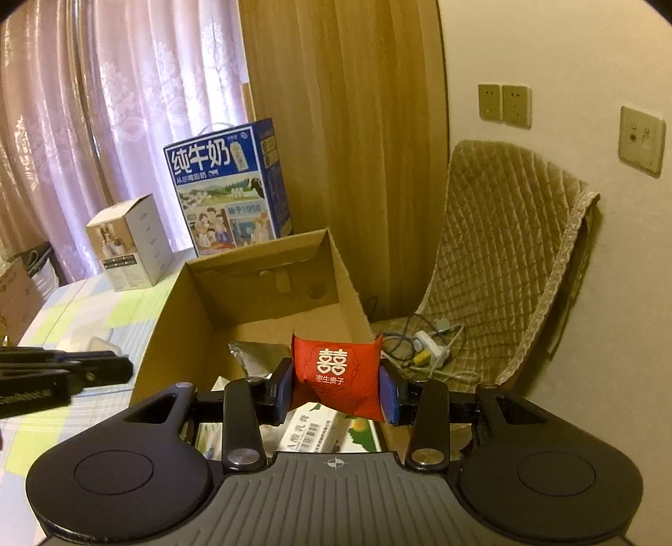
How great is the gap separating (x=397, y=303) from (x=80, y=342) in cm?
91.5

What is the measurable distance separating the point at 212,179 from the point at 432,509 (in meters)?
0.639

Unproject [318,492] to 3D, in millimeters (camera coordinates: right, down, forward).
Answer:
(-3, 36, 48)

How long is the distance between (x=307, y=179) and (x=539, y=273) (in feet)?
1.824

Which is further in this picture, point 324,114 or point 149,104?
point 149,104

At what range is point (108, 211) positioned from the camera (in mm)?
557

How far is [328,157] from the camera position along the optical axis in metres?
0.715

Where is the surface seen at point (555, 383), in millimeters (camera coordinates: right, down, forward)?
(496, 209, 554)

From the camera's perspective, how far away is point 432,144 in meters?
0.756

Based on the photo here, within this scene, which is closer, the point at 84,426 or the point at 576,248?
the point at 84,426

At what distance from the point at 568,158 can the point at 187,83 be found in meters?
1.504

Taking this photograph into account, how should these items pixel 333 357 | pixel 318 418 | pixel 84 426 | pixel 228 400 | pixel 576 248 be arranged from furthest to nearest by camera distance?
pixel 576 248 > pixel 84 426 > pixel 318 418 > pixel 333 357 > pixel 228 400

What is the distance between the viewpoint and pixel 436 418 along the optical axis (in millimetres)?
72

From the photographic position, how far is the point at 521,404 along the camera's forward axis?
7.3 centimetres

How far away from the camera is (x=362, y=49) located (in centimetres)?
57.8

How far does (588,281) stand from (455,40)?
63.5cm

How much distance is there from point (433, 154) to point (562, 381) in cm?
66.1

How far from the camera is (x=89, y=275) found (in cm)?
141.6

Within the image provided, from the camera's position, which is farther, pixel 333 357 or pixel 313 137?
pixel 313 137

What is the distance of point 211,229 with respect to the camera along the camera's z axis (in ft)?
2.092

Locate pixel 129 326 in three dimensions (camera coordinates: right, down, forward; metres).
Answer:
(-0.395, 0.070, 0.510)

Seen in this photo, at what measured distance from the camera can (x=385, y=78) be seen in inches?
24.85

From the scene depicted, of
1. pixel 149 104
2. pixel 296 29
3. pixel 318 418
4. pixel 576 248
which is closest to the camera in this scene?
pixel 318 418
